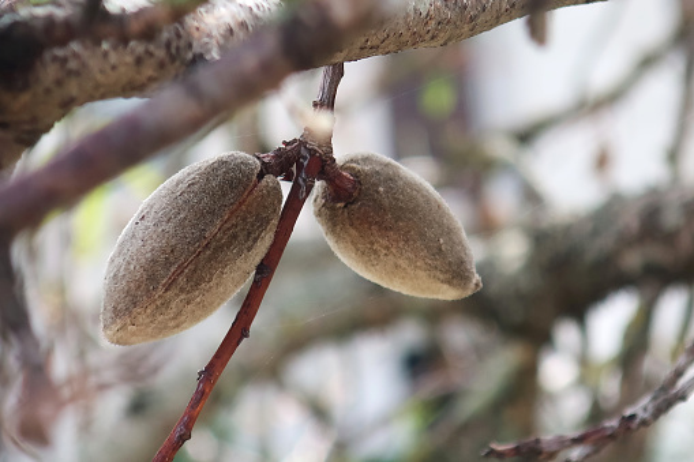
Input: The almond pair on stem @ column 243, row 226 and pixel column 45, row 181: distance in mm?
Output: around 59 millimeters
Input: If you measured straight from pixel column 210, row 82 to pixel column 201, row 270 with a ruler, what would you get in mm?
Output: around 57 millimeters
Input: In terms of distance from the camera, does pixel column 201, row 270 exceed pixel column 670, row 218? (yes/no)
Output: no
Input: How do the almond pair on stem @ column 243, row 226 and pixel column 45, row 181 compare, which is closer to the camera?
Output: pixel column 45, row 181
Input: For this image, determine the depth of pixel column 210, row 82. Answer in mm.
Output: around 187 millimeters
